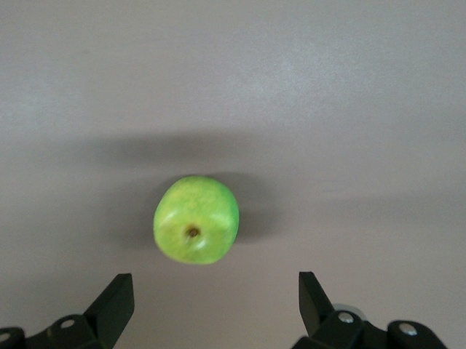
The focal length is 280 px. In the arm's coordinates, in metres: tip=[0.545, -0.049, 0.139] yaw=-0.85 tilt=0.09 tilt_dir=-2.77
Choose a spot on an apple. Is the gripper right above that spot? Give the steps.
Apple: pixel (195, 219)
Where the gripper would land: (224, 223)
Error right in the image ≈ -0.024 m
Error up in the image ≈ 0.006 m
Image right, in the arm's axes = (cos(yaw), sin(yaw)) = (cos(-0.85), sin(-0.85)) = (0.660, -0.751)
Image up, in the arm's axes = (-sin(yaw), cos(yaw)) = (0.751, 0.660)
Move = error right × image right + error up × image up = -0.024 × (0.660, -0.751) + 0.006 × (0.751, 0.660) = (-0.011, 0.022) m
New position = tip + move = (0.545, -0.049) + (-0.011, 0.022) = (0.534, -0.027) m
Length of the move = √((-0.011)² + 0.022²) = 0.025 m
Lined up (within 0.02 m)? 0.025 ≥ 0.02, so no
